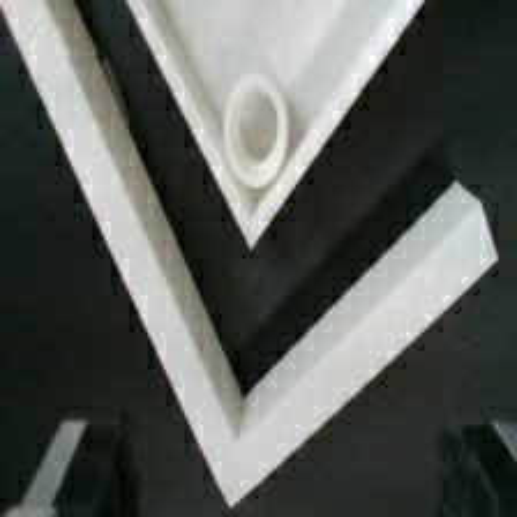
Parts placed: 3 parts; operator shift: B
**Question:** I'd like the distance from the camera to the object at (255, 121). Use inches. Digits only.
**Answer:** 8.3

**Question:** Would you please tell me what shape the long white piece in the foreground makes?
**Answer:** It makes a V shape.

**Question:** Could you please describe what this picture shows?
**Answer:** A white angled piece lies on a dark surface below the corner of a white tray-like object holding a pale ring, with parts of a gripper at the bottom edges.

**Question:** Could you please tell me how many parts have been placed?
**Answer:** 3 parts

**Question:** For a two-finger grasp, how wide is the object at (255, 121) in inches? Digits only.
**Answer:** 1.3

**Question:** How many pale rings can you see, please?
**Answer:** There is one pale ring.

